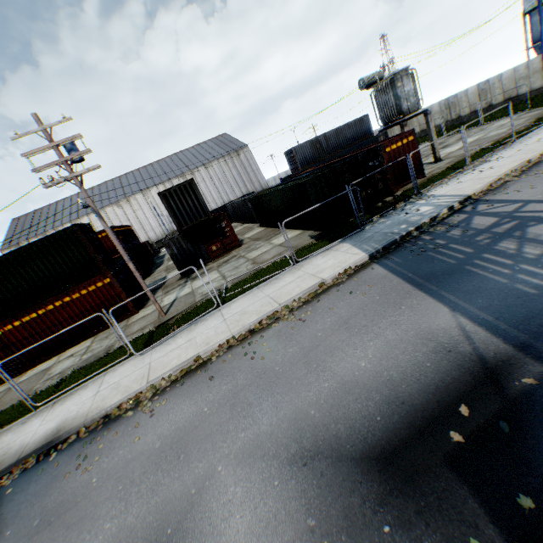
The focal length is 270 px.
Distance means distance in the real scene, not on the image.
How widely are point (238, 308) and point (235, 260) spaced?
8037 mm

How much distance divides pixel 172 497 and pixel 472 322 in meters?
6.49

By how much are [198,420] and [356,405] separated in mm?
3633

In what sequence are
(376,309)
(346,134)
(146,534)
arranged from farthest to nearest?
(346,134), (376,309), (146,534)

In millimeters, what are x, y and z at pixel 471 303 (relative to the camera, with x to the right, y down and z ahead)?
(4370, 696, 5938)

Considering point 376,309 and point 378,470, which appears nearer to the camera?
point 378,470

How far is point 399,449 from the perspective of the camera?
393 cm

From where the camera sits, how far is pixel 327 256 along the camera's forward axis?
11648 mm

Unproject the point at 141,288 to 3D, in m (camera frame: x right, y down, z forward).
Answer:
(-9.73, 1.30, 20.28)

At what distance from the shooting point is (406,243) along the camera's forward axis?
999 centimetres

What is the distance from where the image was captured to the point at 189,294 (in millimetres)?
15438

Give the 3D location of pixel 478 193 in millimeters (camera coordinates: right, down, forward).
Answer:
(8632, -3244, 11344)

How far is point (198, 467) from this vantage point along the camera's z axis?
5.07 meters

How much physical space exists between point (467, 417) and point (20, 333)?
64.9 ft

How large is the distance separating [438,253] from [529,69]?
1344 inches

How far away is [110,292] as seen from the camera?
15.9 m

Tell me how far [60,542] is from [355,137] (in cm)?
4151

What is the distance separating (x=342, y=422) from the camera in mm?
4676

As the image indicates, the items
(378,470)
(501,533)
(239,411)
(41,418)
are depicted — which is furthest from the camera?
(41,418)

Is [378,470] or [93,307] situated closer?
[378,470]

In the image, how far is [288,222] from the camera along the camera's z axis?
19734 millimetres

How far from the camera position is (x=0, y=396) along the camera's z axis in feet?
43.3
